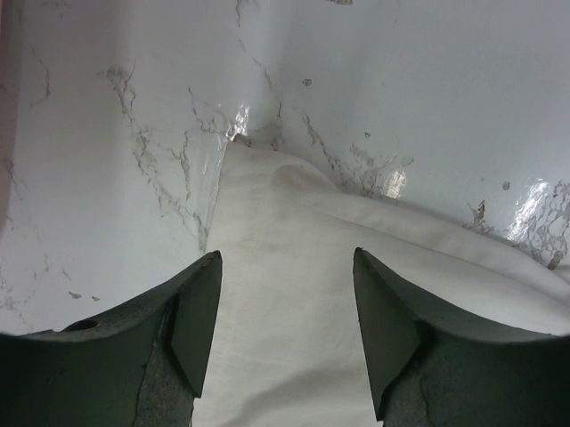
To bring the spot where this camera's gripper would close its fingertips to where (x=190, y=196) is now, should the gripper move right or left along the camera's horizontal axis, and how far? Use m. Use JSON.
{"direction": "left", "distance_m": 0.054}

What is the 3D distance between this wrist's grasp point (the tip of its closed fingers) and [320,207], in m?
0.05

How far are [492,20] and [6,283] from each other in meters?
0.31

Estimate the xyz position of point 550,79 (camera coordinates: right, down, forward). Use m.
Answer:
(0.123, -0.064, 0.162)

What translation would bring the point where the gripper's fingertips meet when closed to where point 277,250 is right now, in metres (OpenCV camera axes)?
(-0.006, 0.002, 0.056)

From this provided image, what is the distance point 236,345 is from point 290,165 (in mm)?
131

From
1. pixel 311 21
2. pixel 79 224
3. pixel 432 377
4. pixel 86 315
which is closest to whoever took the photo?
pixel 432 377

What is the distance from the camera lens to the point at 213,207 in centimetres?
19.7

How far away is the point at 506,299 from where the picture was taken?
210mm

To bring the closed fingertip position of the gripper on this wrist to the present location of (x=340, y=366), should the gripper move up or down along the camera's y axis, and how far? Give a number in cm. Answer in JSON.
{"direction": "down", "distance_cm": 8.5}

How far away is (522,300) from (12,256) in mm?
317

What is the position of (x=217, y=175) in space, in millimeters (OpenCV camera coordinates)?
(-39, -21, 189)

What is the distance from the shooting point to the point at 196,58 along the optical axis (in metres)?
0.17

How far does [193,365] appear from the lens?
0.10 meters

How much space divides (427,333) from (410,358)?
13 mm

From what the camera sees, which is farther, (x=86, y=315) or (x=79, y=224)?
(x=86, y=315)

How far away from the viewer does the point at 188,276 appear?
11.0 centimetres

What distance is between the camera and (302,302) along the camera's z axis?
8.63 inches

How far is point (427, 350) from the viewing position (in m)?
0.07

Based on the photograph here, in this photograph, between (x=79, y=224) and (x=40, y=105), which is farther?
(x=79, y=224)

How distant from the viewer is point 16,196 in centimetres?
20.0

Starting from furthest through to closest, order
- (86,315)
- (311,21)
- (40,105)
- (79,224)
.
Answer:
(86,315) → (79,224) → (40,105) → (311,21)

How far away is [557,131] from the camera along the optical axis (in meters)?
0.17

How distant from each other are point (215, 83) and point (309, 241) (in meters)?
0.10

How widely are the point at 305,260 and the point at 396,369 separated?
120mm

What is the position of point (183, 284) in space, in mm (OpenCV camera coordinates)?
(-31, 20, 102)
